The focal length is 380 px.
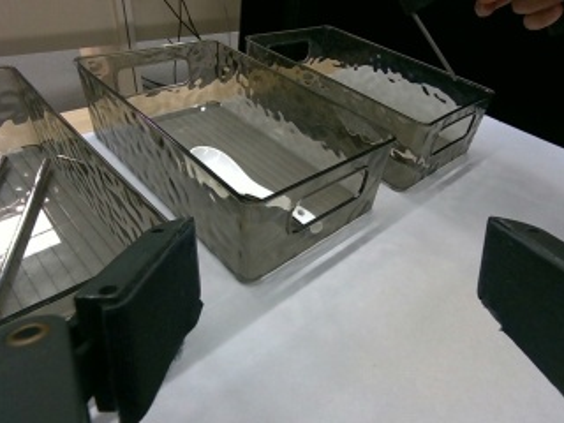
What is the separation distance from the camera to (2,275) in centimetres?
25.7

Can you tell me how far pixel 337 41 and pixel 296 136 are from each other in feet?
0.744

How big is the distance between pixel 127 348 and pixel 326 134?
1.057 feet

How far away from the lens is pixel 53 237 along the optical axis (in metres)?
0.290

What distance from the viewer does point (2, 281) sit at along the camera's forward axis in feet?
0.838

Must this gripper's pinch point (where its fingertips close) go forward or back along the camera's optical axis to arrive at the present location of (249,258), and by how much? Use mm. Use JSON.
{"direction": "forward", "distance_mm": 143}

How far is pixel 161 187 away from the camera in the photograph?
12.57 inches

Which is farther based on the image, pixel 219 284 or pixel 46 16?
pixel 46 16

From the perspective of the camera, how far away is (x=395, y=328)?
25.4cm

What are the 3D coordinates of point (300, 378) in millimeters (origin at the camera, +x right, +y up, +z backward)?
(11, -98, -224)

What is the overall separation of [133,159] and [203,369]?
7.89 inches

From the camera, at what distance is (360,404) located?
0.214 m

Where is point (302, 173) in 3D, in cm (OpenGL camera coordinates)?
(2.1, 3.8, -38.4)

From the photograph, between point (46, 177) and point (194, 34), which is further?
point (194, 34)

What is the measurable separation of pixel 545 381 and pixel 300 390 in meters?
0.158

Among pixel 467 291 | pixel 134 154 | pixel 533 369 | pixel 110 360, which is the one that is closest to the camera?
pixel 110 360

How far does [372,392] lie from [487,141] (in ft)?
1.279

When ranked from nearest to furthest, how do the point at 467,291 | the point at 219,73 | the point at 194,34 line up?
1. the point at 467,291
2. the point at 219,73
3. the point at 194,34

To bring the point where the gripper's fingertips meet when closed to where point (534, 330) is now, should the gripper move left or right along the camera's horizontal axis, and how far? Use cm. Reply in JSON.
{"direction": "right", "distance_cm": 3.5}

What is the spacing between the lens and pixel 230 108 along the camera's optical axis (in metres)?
0.470

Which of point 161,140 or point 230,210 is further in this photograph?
point 161,140

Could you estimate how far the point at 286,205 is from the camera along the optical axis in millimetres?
245

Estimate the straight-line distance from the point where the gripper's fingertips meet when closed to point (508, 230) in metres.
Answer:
0.045

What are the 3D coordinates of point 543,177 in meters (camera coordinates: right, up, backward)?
(0.308, 0.041, -0.427)

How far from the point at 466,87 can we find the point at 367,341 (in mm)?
335

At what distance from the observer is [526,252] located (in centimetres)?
7.7

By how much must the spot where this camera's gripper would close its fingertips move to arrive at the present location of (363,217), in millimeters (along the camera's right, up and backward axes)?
(56, 2, -229)
